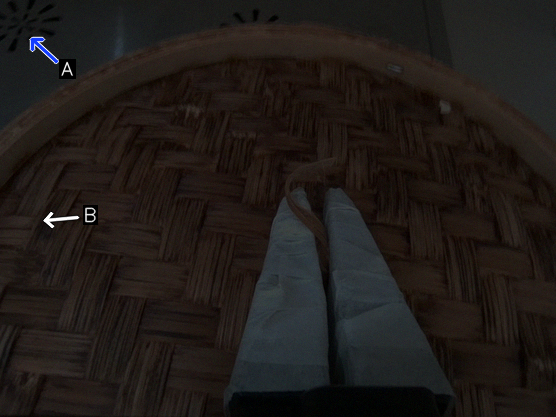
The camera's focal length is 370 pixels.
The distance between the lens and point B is 15.8 cm.
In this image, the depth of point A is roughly 43.1 cm.
